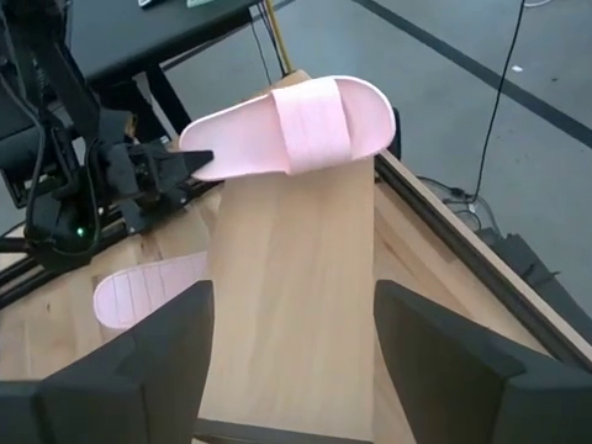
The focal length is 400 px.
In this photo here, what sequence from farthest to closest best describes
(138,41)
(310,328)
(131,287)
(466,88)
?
(466,88) → (138,41) → (131,287) → (310,328)

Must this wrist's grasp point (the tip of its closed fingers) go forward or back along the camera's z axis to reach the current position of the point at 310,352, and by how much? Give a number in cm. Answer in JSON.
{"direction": "forward", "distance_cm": 28.7}

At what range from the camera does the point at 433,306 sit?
0.300 feet

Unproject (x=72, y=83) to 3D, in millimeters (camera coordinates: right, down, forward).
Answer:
(-322, -199, 547)

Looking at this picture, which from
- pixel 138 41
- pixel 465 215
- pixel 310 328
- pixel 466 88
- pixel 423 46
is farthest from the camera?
pixel 423 46

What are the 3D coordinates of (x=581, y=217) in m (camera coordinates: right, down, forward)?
(0.985, -0.014, 1.465)

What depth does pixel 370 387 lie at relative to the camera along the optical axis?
0.37m

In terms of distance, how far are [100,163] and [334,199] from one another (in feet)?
0.91

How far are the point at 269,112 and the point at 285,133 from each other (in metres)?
0.04

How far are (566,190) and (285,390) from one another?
5.081 ft

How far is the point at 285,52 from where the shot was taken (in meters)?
0.98

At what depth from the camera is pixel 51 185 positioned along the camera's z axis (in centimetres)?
41.7

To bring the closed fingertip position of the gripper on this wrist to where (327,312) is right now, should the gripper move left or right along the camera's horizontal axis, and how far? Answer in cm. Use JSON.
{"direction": "right", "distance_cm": 3.1}

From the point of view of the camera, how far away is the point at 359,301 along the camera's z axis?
1.363 feet

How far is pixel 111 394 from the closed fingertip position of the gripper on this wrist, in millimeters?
67

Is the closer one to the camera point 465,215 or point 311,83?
point 311,83

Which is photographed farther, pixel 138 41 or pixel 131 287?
pixel 138 41

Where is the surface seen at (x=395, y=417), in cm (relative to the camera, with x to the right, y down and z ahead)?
(11.6, 23.0, 47.8)

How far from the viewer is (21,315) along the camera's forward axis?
2.261 ft

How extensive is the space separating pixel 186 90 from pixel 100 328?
6.554 feet

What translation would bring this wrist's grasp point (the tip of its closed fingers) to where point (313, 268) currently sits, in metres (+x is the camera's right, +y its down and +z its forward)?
(0.018, 0.032, 0.339)

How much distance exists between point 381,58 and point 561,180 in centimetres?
112.7

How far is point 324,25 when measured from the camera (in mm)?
2549

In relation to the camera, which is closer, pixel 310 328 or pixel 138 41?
pixel 310 328

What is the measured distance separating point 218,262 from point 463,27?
2.26 metres

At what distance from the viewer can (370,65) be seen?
2216 mm

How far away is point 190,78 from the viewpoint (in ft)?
7.91
